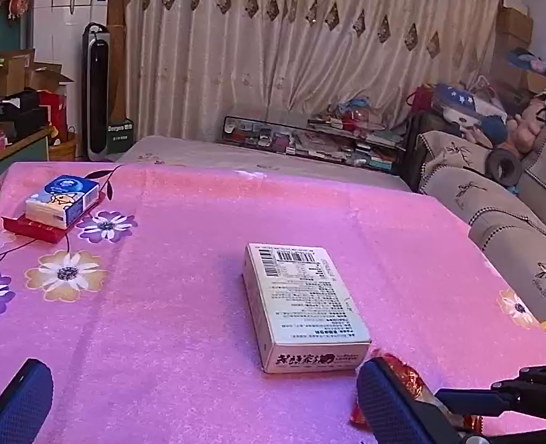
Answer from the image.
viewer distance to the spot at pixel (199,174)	18.3 in
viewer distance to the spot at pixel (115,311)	10.4 in
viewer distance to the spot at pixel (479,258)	18.1 in
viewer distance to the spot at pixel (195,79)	105.6 in
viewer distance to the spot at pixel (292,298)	10.7 in
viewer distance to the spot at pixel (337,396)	9.3 in
